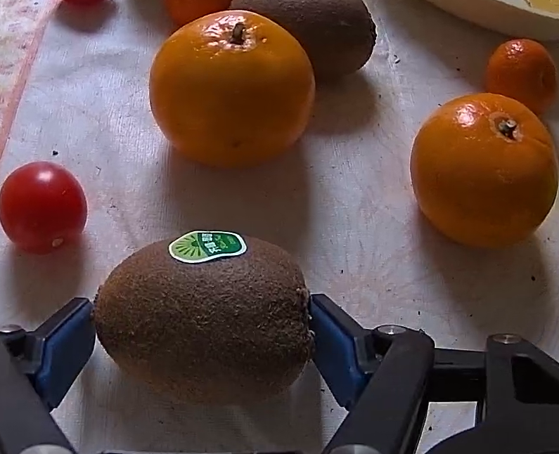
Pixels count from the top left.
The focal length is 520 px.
Checking: how far is the stickered kiwi seen at (203, 320) from my camera right now? Answer in cm. Use a full sentence.
Looking through the camera, the stickered kiwi seen at (203, 320) is about 12.4 centimeters away.
How far is the spot at pixel (474, 21) from me, looking through this camera? Answer in cm. Use a full sentence.
Seen from the camera, the spot at pixel (474, 21) lies at a depth of 25.5 centimeters.
Am I right that the spot at pixel (416, 214) is closer to the camera than the spot at pixel (473, 1), or not?
Yes
Please report the distance between the lens and the spot at pixel (294, 351). Answer in cm. Use a full sentence.
Relative to the camera, the spot at pixel (294, 351) sits at a depth of 12.9 centimeters.
Find which of the spot at pixel (364, 232) and the spot at pixel (430, 358) lies farther from the camera. Use a full sentence.
In terms of distance to the camera, between the spot at pixel (364, 232) and the spot at pixel (430, 358) the larger belongs to the spot at pixel (364, 232).
How far apart, point to point, are the spot at pixel (474, 21) and the stickered kiwi seen at (203, 320)? Answer in cm. Use a full sentence.
The direct distance between the spot at pixel (474, 21) and the stickered kiwi seen at (203, 320) works out to 22.4 centimeters.
How far is the spot at pixel (110, 196) from where the picture was taken? Answer in cm. Use a full sentence.
The spot at pixel (110, 196) lies at roughly 19.0 centimeters from the camera.
